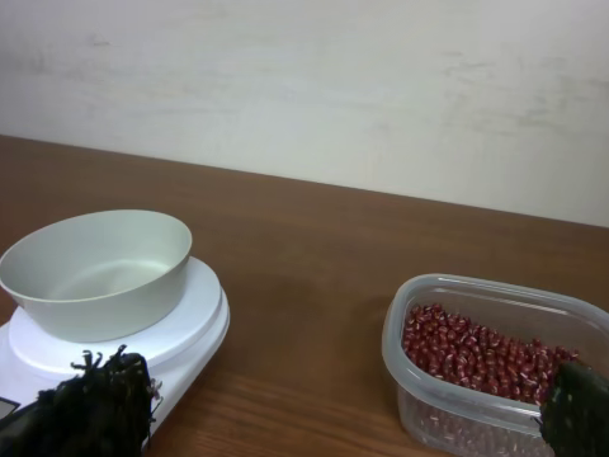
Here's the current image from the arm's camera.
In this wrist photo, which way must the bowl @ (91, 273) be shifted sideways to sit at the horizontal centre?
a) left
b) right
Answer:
b
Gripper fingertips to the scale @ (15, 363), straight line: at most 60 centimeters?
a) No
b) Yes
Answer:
b
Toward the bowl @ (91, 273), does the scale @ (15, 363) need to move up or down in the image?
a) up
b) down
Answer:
a
